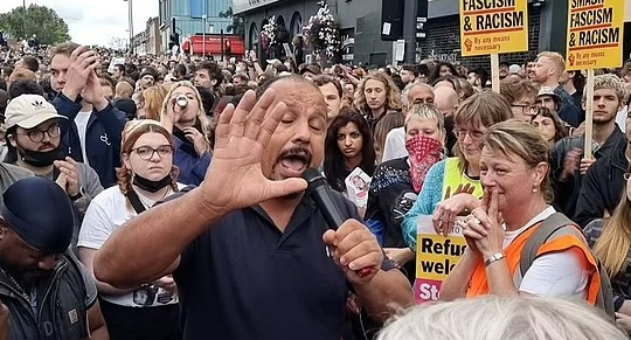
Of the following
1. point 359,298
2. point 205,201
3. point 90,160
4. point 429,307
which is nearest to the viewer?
point 429,307

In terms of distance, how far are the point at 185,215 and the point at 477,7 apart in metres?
4.65

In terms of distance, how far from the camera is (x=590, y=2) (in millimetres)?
5856

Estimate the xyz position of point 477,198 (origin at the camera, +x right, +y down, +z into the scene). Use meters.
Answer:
(0.79, 0.14, 3.66)

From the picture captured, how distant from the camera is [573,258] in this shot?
2698mm

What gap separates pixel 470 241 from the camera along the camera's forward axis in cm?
281

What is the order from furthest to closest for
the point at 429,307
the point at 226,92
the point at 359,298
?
the point at 226,92, the point at 359,298, the point at 429,307

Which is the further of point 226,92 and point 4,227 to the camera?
point 226,92

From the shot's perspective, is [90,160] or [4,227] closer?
[4,227]

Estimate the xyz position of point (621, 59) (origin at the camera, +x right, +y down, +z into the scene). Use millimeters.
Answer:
(2294, -834, 5669)

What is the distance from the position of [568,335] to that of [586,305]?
0.19 m

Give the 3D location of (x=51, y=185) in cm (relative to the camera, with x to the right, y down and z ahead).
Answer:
(-102, 6, 287)

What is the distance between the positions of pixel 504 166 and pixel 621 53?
10.2ft

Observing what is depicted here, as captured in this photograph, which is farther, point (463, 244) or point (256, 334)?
point (463, 244)

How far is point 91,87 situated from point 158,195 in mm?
1810

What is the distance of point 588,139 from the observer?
5.21m

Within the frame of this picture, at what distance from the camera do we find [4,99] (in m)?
6.68

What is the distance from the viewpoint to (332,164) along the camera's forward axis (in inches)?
207

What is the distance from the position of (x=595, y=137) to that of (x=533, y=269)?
3.67 m

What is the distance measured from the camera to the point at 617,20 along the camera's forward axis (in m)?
5.67

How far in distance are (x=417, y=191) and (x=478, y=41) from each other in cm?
216

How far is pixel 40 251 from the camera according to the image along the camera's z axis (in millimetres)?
2684

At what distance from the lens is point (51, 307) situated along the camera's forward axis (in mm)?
2761
